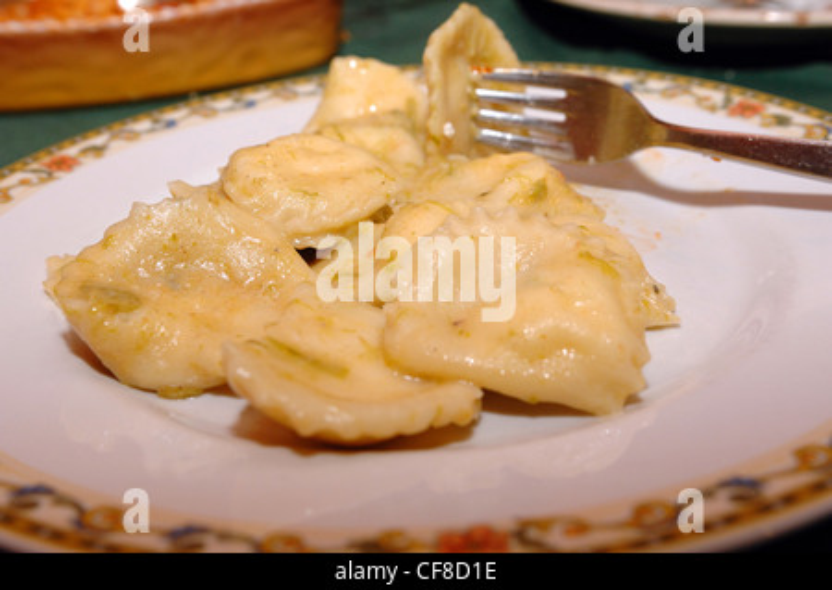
> At what distance from the camera does the ravioli at (546, 317) appear? I need it in inches.
11.1
> What is the distance between the camera and the fork tine at (537, 78)? I need it in inches.
15.5
> What is the distance between the ravioli at (546, 317) and the fork tine at (537, 78), measured point to point? I need it in inches.
5.4
